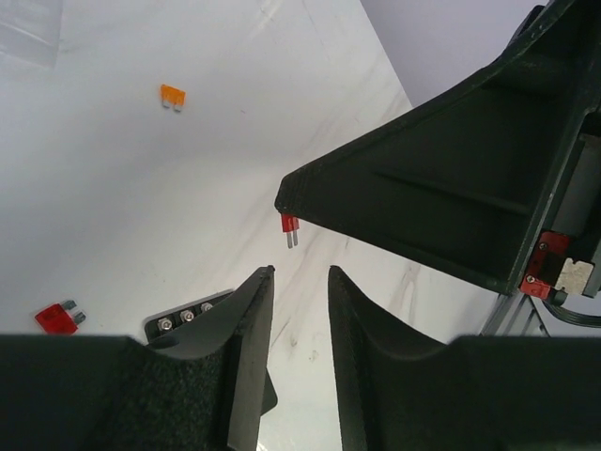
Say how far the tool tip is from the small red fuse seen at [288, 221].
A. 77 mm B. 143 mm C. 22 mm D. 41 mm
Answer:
C
